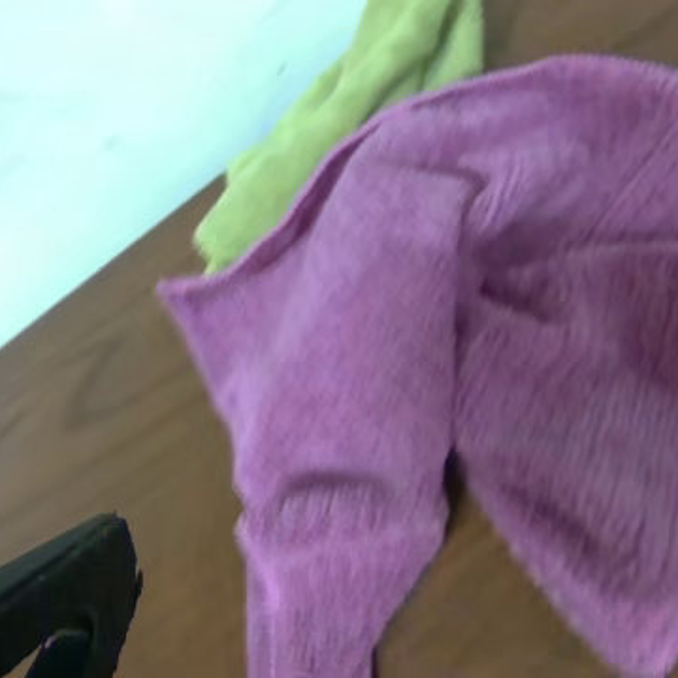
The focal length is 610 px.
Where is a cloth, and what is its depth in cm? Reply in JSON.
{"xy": [575, 243], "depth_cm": 20.4}
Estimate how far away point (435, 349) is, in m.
0.18
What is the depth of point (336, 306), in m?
0.19
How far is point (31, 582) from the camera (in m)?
0.07
